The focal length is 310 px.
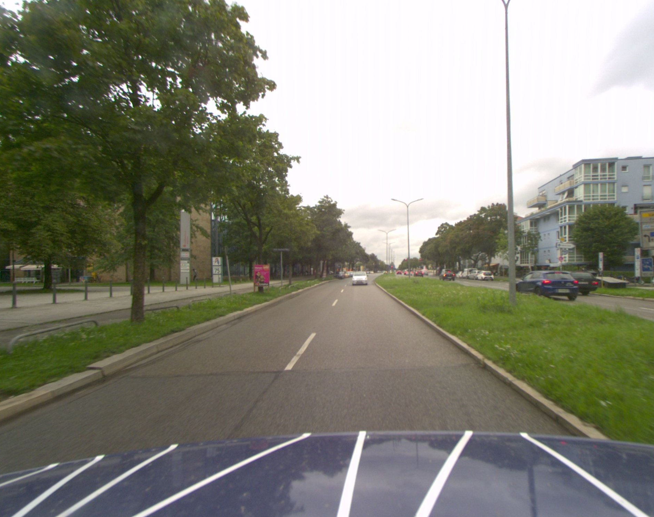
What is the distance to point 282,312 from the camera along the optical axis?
44.2ft

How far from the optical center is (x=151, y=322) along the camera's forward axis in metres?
8.69

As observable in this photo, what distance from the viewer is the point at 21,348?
6.23 m

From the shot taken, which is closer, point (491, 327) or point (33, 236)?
point (491, 327)

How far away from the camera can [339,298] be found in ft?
60.6

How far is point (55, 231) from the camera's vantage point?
22807 millimetres

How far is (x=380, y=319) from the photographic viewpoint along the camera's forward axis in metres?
10.7

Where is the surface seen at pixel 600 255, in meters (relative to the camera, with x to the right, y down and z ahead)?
(31.72, -0.32, 32.71)

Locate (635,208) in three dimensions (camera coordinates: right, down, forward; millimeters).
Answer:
(42197, -6808, 38497)

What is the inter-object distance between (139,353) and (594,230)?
49.3 metres

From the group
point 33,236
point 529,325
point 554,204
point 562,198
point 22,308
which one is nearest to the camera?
point 529,325

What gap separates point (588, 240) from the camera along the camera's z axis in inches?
1425

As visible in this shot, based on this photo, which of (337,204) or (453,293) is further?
(337,204)

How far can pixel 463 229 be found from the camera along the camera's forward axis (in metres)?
59.3

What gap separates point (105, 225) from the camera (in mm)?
26393

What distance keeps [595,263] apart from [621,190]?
426 inches

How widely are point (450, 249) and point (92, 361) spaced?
63.6 m

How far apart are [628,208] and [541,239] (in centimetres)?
1105

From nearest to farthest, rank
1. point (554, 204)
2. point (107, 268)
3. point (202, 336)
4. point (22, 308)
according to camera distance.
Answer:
point (202, 336) < point (22, 308) < point (107, 268) < point (554, 204)

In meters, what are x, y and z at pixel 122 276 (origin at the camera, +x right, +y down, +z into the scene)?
(-25.55, 2.39, 43.41)

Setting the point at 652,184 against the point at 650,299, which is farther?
the point at 652,184

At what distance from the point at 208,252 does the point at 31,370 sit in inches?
2000

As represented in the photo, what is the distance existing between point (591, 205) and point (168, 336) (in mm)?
51304
